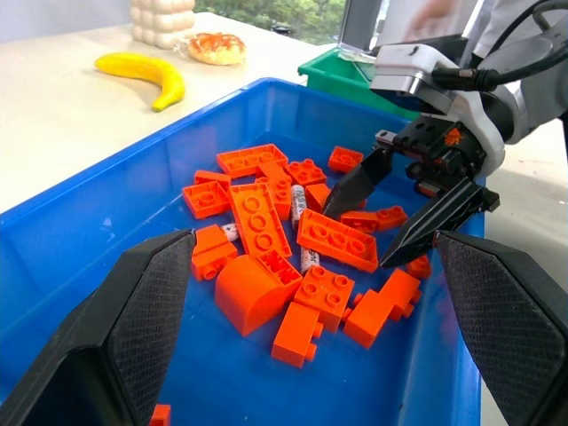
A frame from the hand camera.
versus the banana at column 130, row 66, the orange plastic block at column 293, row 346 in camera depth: closer
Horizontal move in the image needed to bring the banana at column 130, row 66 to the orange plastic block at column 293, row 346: right.
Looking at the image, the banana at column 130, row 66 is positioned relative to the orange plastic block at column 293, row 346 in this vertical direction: up.
